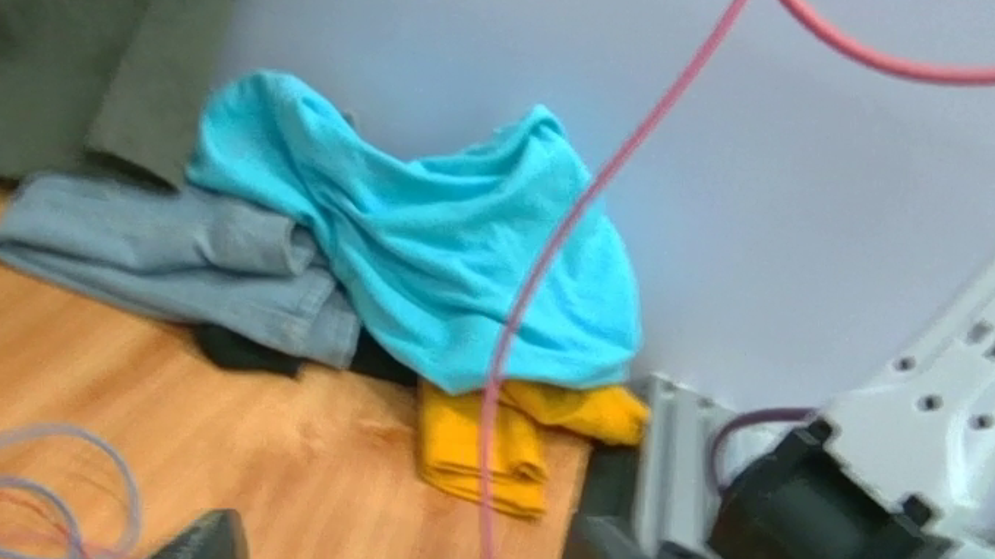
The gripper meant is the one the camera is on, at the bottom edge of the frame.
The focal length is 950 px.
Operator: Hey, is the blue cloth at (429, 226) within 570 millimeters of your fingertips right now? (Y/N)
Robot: Y
